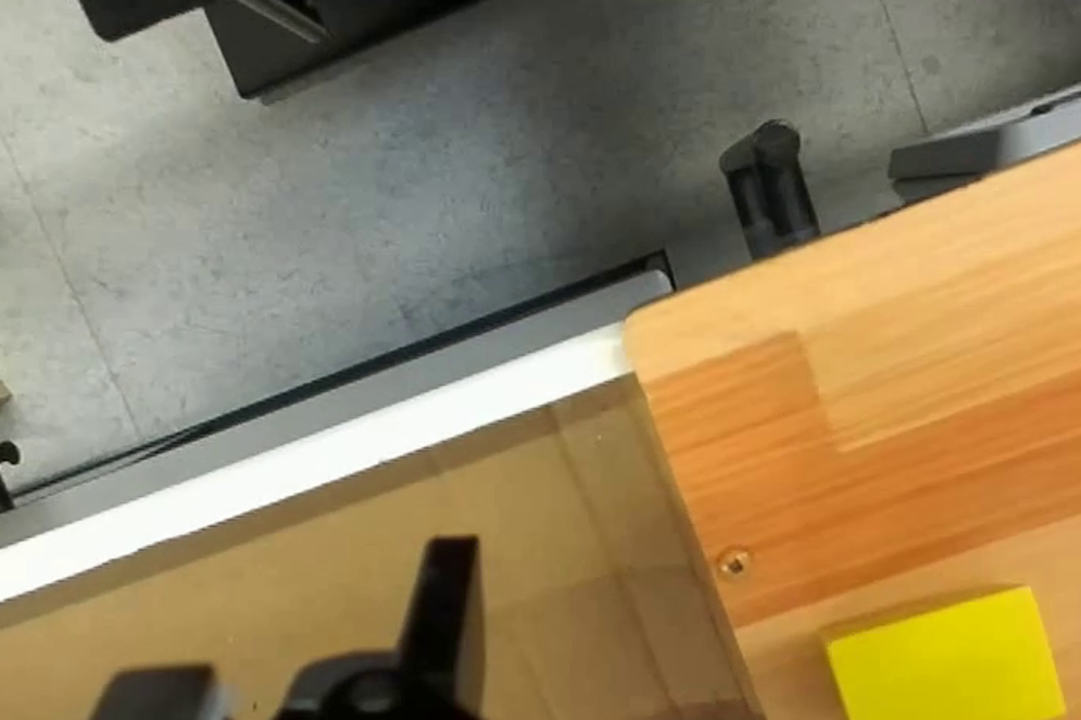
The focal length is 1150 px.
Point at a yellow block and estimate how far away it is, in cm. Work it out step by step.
Position in the image: (942, 675)
Endpoints: (845, 707), (1048, 648)
Size in pixels = √((1048 - 845)² + (707 - 648)²) = 211 px
True size ≈ 4.9 cm
Distance = focal length · true size / size in pixels = 1150 · 4.9 / 211 = 26.7 cm
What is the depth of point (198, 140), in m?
0.864
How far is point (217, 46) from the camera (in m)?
0.804
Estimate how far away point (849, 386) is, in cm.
26.1
